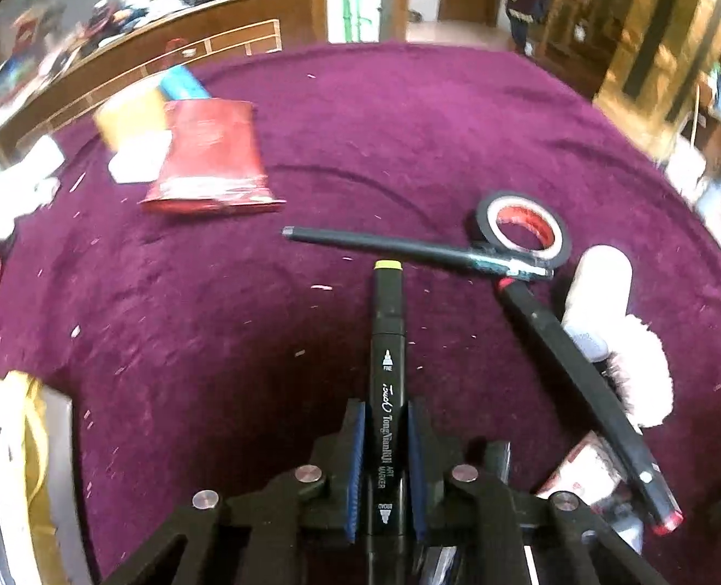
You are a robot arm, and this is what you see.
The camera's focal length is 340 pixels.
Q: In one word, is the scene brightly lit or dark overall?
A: Bright
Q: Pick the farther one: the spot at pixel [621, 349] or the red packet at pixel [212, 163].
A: the red packet
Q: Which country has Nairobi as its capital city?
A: Nairobi is the capital city of Kenya.
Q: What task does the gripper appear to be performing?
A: The gripper appears to be grasping a marker on or above a cloth-covered table.
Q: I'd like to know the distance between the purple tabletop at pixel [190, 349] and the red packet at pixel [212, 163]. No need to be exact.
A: 12 centimeters
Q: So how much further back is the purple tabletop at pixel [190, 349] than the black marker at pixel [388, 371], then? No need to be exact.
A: 3 centimeters
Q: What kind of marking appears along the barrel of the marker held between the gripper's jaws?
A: White printed lettering and symbols
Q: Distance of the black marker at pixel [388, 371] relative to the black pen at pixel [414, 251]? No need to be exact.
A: 7 centimeters
